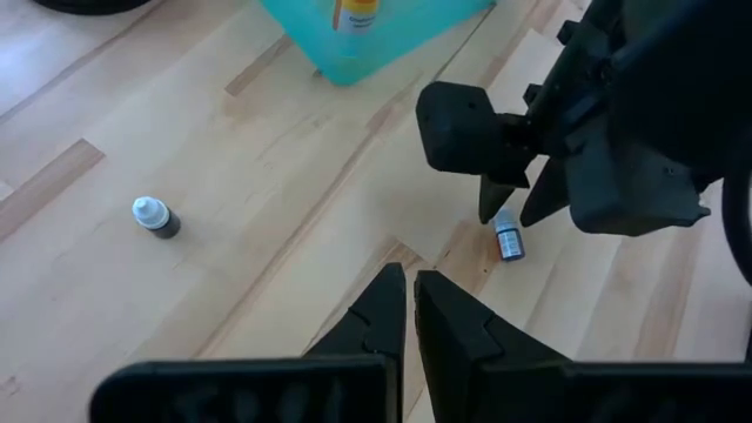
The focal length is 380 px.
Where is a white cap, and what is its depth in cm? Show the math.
Pixel: (149, 209)
Edges: (150, 197), (150, 228)
Apparent span = 228 − 197 = 31 px
Actual span ≈ 2.0 cm
Distance from the camera = focal length × actual span / apparent span = 380 × 2.0 / 31 = 24.5 cm
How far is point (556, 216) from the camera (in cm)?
33.3
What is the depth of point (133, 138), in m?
0.279
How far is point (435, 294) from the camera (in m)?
0.085
